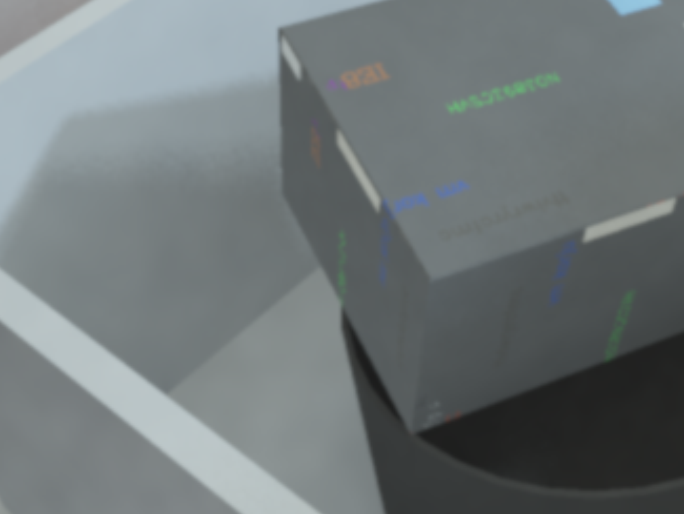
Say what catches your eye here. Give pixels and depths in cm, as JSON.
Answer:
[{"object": "box", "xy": [548, 167], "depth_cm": 43.8}]

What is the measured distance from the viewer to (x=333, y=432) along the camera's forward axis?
0.631 metres

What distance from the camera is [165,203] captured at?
1.957ft

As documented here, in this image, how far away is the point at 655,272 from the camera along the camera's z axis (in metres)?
0.466

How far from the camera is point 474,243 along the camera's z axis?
0.417 metres

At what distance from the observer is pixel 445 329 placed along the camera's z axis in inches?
17.08

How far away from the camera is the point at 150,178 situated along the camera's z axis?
0.582 meters

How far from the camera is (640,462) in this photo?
0.592 m

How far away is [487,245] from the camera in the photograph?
0.416m
